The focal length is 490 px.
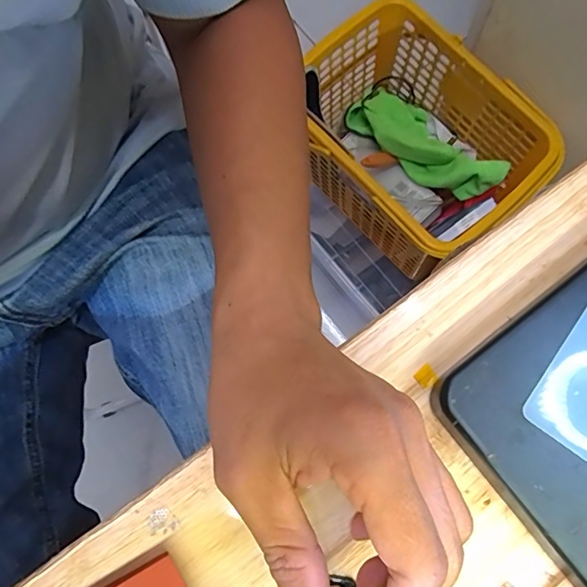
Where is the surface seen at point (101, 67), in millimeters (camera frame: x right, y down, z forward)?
(-137, -160, 386)

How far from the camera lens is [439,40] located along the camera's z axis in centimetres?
72.1

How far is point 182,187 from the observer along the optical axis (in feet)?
1.338

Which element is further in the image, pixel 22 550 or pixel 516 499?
pixel 22 550

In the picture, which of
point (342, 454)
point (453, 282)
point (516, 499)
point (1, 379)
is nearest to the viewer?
point (342, 454)

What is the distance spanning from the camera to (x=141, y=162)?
415 mm

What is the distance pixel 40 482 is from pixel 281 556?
1.129 ft

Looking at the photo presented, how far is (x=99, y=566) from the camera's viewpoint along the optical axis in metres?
0.216

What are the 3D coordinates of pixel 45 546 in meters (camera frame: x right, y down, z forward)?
(-0.206, 0.211, 0.395)

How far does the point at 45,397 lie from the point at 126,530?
0.273 meters

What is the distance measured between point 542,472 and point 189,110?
0.286m

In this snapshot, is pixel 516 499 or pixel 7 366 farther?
pixel 7 366

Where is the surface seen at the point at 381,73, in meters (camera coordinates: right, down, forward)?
(0.147, -0.353, 0.840)

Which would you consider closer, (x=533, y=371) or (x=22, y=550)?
(x=533, y=371)

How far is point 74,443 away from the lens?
1.534 ft

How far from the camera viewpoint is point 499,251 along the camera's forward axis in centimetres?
25.2

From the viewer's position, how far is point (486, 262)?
0.250m

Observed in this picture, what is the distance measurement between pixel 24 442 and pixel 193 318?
203 mm

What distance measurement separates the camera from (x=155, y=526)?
221 millimetres

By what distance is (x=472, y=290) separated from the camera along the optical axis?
0.248m

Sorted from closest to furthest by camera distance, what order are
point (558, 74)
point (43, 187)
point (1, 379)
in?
point (43, 187) → point (1, 379) → point (558, 74)

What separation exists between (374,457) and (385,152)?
0.712 meters

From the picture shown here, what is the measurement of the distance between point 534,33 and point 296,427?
2.213 feet
